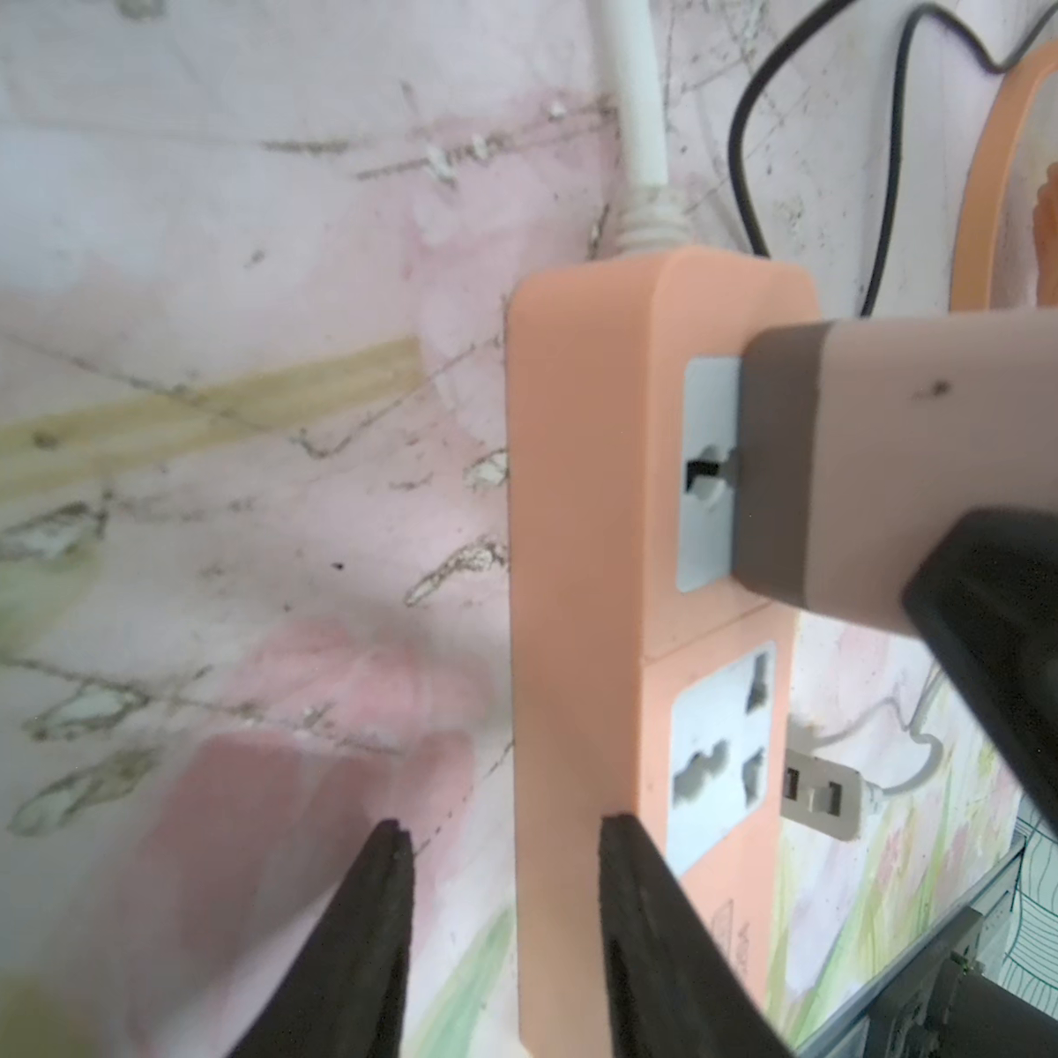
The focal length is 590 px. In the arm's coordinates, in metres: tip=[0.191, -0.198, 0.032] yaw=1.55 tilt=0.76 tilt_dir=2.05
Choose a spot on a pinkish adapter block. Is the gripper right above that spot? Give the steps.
Pinkish adapter block: at (956, 459)
Where the gripper would land: (446, 801)
Offset right in the image ≈ 0.032 m
Offset up in the image ≈ 0.060 m
Image right, in the arm's axes = (cos(yaw), sin(yaw)) = (cos(1.55), sin(1.55)) = (0.021, 1.000)
Image up, in the arm's axes = (-sin(yaw), cos(yaw)) = (-1.000, 0.021)
Move = offset right × image right + offset up × image up = 0.032 × (0.021, 1.000) + 0.060 × (-1.000, 0.021) = (-0.059, 0.033) m
Goal = tip + move = (0.191, -0.198) + (-0.059, 0.033) = (0.132, -0.165) m
Distance to move = √((-0.059)² + 0.033²) = 0.068 m
Lined up (within 0.02 m)? 0.068 ≥ 0.02, so no
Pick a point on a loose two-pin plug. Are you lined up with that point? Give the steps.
Loose two-pin plug: at (821, 792)
Where the gripper would land: (446, 801)
Offset right in the image ≈ 0.123 m
Offset up in the image ≈ -0.037 m
Image right, in the arm's axes = (cos(yaw), sin(yaw)) = (cos(1.55), sin(1.55)) = (0.021, 1.000)
Image up, in the arm's axes = (-sin(yaw), cos(yaw)) = (-1.000, 0.021)
Move = offset right × image right + offset up × image up = 0.123 × (0.021, 1.000) + (-0.037) × (-1.000, 0.021) = (0.040, 0.122) m
Goal = tip + move = (0.191, -0.198) + (0.040, 0.122) = (0.231, -0.076) m
Distance to move = √(0.040² + 0.122²) = 0.128 m
Lined up (within 0.02 m)? 0.128 ≥ 0.02, so no
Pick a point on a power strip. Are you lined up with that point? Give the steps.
Power strip: at (578, 549)
Where the gripper would land: (446, 801)
Offset right in the image ≈ 0.014 m
Offset up in the image ≈ 0.045 m
Image right, in the arm's axes = (cos(yaw), sin(yaw)) = (cos(1.55), sin(1.55)) = (0.021, 1.000)
Image up, in the arm's axes = (-sin(yaw), cos(yaw)) = (-1.000, 0.021)
Move = offset right × image right + offset up × image up = 0.014 × (0.021, 1.000) + 0.045 × (-1.000, 0.021) = (-0.045, 0.015) m
Goal = tip + move = (0.191, -0.198) + (-0.045, 0.015) = (0.146, -0.183) m
Distance to move = √((-0.045)² + 0.015²) = 0.047 m
Lined up (within 0.02 m)? 0.047 ≥ 0.02, so no
